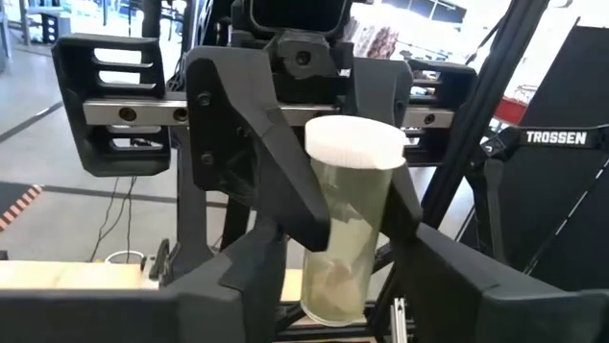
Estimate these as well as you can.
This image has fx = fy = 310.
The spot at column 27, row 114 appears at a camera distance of 273.3 centimeters.
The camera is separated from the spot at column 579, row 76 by 168.4 centimeters.
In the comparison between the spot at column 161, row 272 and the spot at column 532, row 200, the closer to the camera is the spot at column 161, row 272.
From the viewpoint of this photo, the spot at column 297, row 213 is 8.6 centimeters away.
